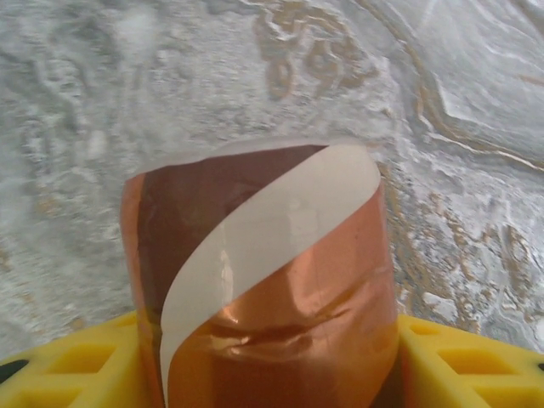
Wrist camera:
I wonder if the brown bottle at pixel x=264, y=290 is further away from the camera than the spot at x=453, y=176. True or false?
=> False.
